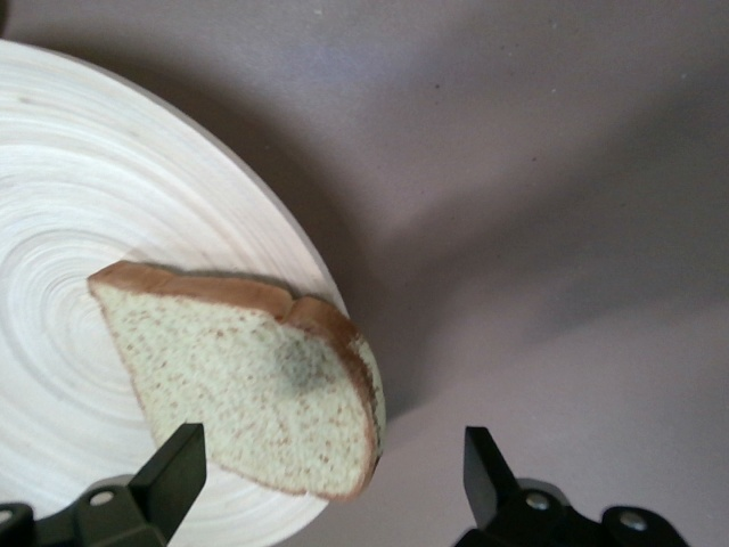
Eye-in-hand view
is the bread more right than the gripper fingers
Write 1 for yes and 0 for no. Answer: 0
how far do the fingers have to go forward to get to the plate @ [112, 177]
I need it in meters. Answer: Roughly 0.035 m.
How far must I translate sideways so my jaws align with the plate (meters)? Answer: Roughly 0.098 m left.
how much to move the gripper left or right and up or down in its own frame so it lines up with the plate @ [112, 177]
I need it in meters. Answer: It's 0.098 m left and 0.098 m up.
